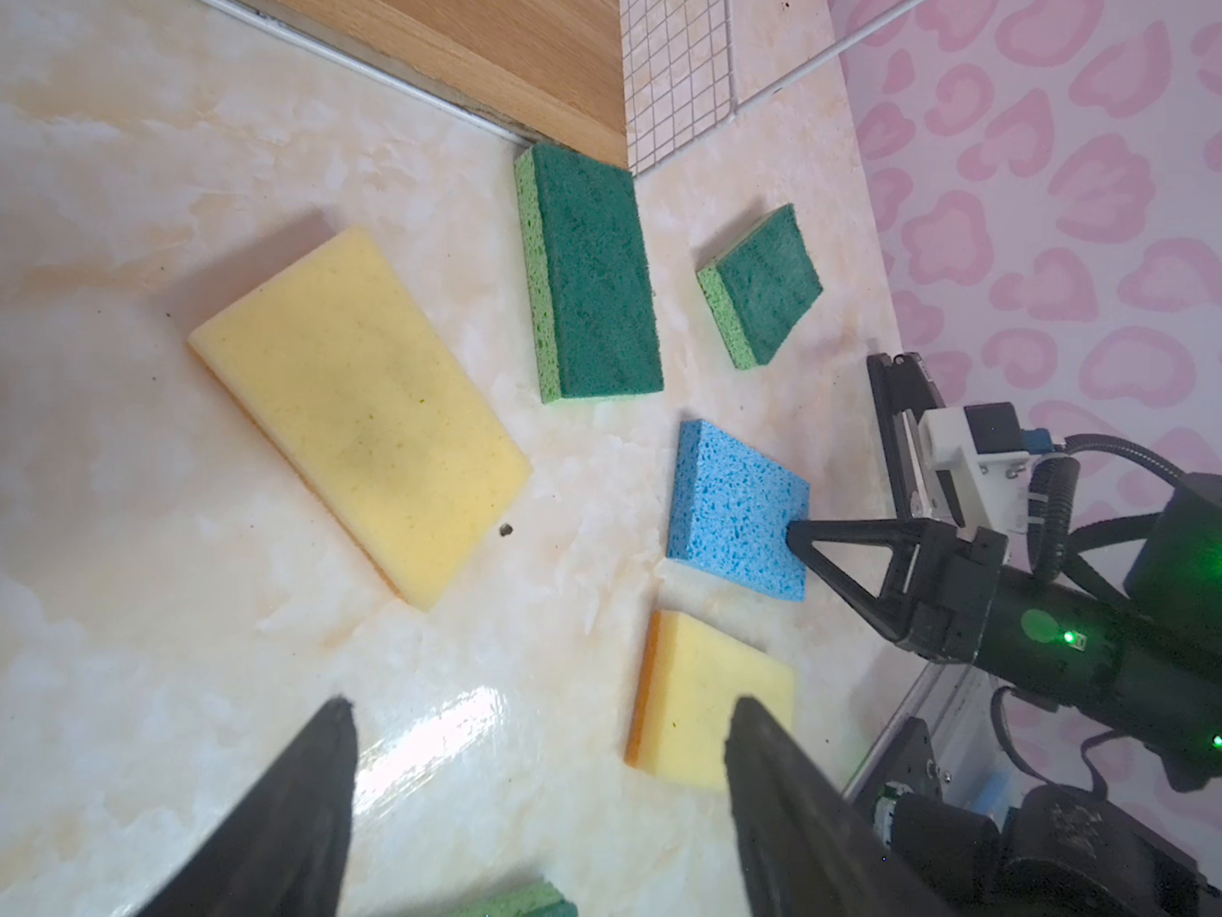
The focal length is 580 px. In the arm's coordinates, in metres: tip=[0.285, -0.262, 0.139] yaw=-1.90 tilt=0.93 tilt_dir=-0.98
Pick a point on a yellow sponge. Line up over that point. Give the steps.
Yellow sponge: at (327, 351)
Spot straight below the gripper: (281, 638)
Error right in the picture ~ 0.000 m
Error up in the picture ~ 0.088 m
Picture right, in the arm's axes = (cos(yaw), sin(yaw)) = (cos(-1.90), sin(-1.90)) = (-0.323, -0.946)
Picture up, in the arm's axes = (-sin(yaw), cos(yaw)) = (0.946, -0.323)
Move = error right * picture right + error up * picture up = 0.000 * (-0.323, -0.946) + 0.088 * (0.946, -0.323) = (0.083, -0.028) m
Target = tip + move = (0.285, -0.262) + (0.083, -0.028) = (0.368, -0.290) m
Distance to move = sqrt(0.083**2 + (-0.028)**2) = 0.088 m
Lined up before moving (within 0.02 m)? 0.088 >= 0.02, so no
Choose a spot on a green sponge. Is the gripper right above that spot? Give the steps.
Green sponge: at (579, 212)
Spot straight below the gripper: (281, 638)
Error right in the picture ~ 0.115 m
Error up in the picture ~ 0.176 m
Picture right, in the arm's axes = (cos(yaw), sin(yaw)) = (cos(-1.90), sin(-1.90)) = (-0.323, -0.946)
Picture up, in the arm's axes = (-sin(yaw), cos(yaw)) = (0.946, -0.323)
Move = error right * picture right + error up * picture up = 0.115 * (-0.323, -0.946) + 0.176 * (0.946, -0.323) = (0.129, -0.166) m
Target = tip + move = (0.285, -0.262) + (0.129, -0.166) = (0.414, -0.428) m
Distance to move = sqrt(0.129**2 + (-0.166)**2) = 0.210 m
Lined up (within 0.02 m)? 0.210 >= 0.02, so no
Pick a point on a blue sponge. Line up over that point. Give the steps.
Blue sponge: at (740, 498)
Spot straight below the gripper: (281, 638)
Error right in the picture ~ 0.249 m
Error up in the picture ~ 0.052 m
Picture right, in the arm's axes = (cos(yaw), sin(yaw)) = (cos(-1.90), sin(-1.90)) = (-0.323, -0.946)
Picture up, in the arm's axes = (-sin(yaw), cos(yaw)) = (0.946, -0.323)
Move = error right * picture right + error up * picture up = 0.249 * (-0.323, -0.946) + 0.052 * (0.946, -0.323) = (-0.031, -0.252) m
Target = tip + move = (0.285, -0.262) + (-0.031, -0.252) = (0.254, -0.514) m
Distance to move = sqrt((-0.031)**2 + (-0.252)**2) = 0.254 m
Lined up before moving (within 0.02 m)? 0.254 >= 0.02, so no
